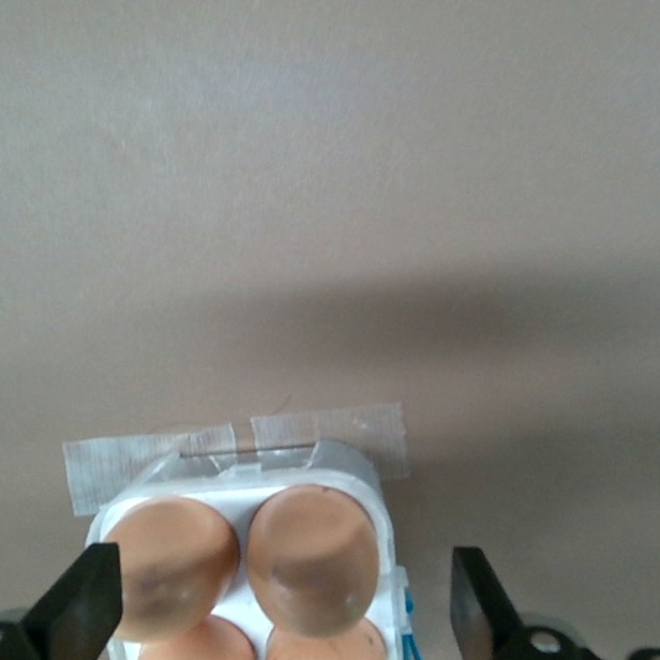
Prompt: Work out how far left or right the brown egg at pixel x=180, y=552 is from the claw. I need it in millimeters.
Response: Left 35 mm

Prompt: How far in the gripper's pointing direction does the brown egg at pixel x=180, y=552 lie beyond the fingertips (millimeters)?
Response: About 13 mm

